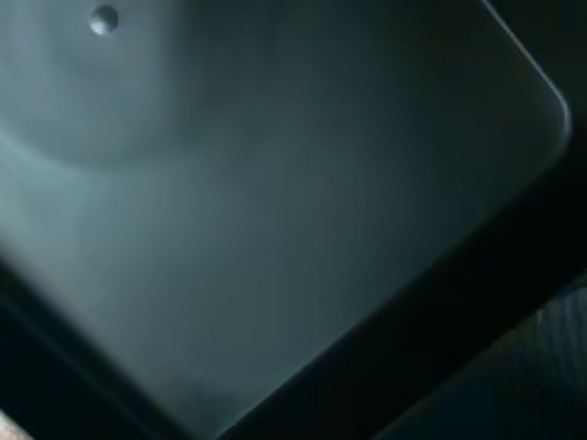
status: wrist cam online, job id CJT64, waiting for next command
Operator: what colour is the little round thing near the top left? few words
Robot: Silvery grey
Operator: Distance of the shallow black tray seen at (x=67, y=89) from the lens (mm)?
Robot: Seen from the camera, the shallow black tray seen at (x=67, y=89) lies at a depth of 230 millimeters.
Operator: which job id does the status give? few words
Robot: Job id CJT64
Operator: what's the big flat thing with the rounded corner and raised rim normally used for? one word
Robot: Holding
Operator: closer one? the spot at pixel (x=482, y=433) / the spot at pixel (x=160, y=202)
Robot: Comparing the spot at pixel (x=482, y=433) with the spot at pixel (x=160, y=202), the nearer to the camera is the spot at pixel (x=160, y=202).
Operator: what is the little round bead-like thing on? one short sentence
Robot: It's on the flat surface of the tray-like object.
Operator: What depth would a depth sensor at the camera report for the spot at pixel (x=575, y=55) (mm)?
Robot: The range from the camera to the spot at pixel (x=575, y=55) is 243 millimeters.
